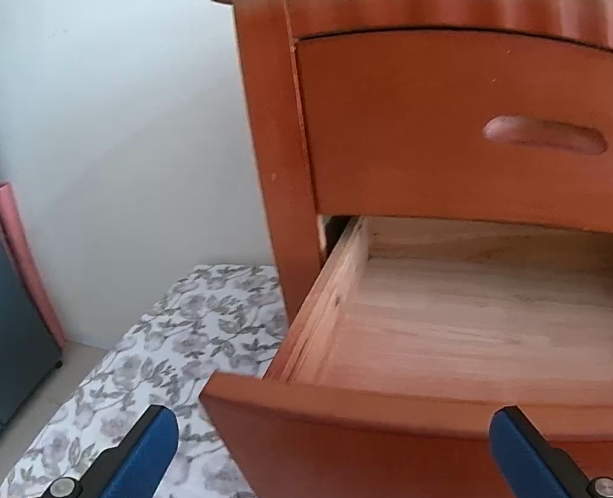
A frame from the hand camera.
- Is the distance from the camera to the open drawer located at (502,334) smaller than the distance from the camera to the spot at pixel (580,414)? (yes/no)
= No
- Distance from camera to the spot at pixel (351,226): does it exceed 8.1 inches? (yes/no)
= Yes
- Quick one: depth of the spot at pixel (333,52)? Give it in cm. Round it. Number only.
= 25
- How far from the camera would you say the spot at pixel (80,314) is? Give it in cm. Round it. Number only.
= 128
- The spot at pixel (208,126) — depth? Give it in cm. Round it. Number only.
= 73
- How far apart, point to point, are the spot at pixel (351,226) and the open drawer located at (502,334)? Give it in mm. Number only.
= 181
